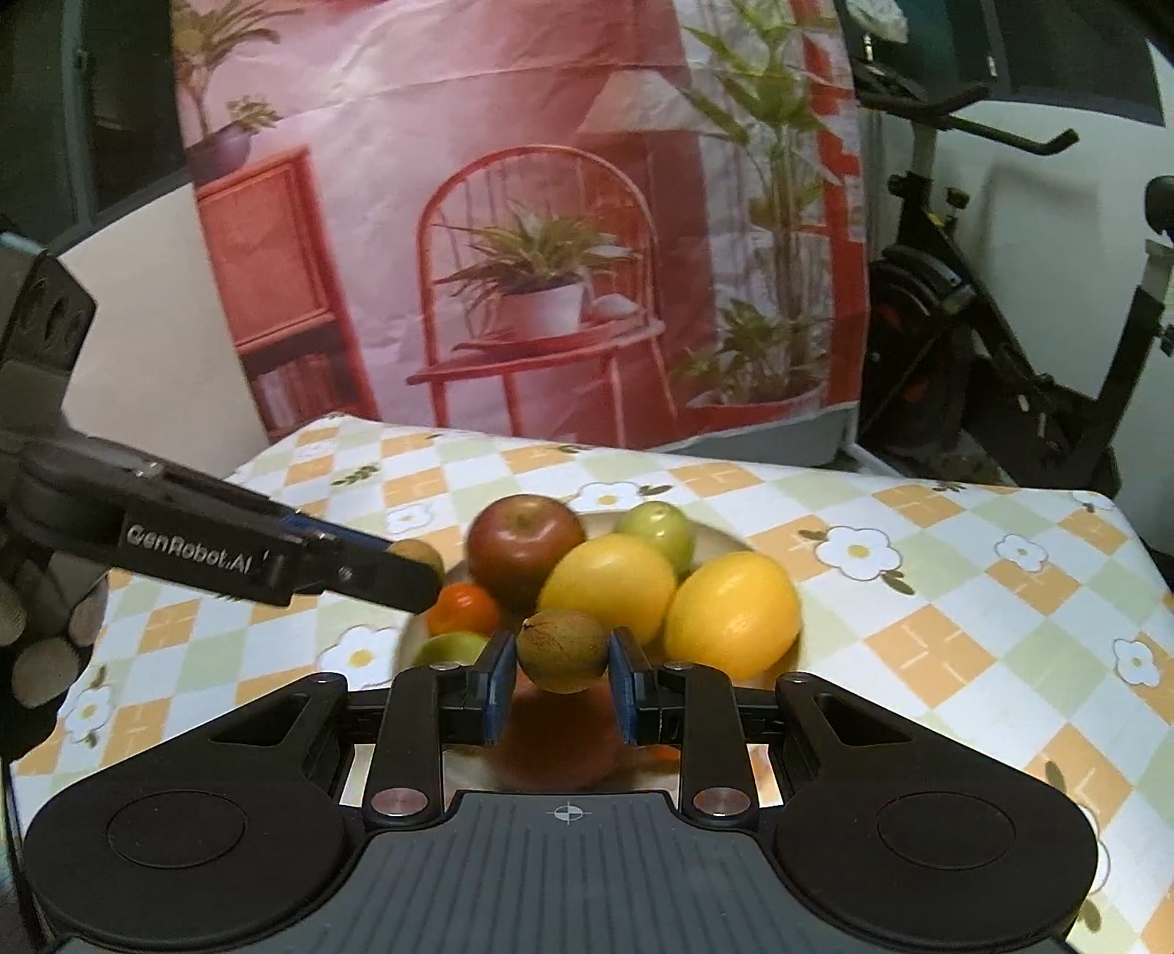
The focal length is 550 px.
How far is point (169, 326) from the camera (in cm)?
94.3
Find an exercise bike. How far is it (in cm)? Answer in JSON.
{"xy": [931, 385], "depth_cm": 98.6}
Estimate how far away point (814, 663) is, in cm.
23.8
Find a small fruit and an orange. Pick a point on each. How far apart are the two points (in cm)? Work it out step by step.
Small fruit: pixel (613, 577), depth: about 23.8 cm
Orange: pixel (467, 607), depth: about 26.0 cm
Gap in the image plane: about 7.1 cm
Depth gap = 26.0 - 23.8 = 2.2 cm
Distance = sqrt(gap in the image plane^2 + depth gap^2) = sqrt(7.1^2 + 2.2^2) = 7.4 cm
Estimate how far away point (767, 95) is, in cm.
74.9
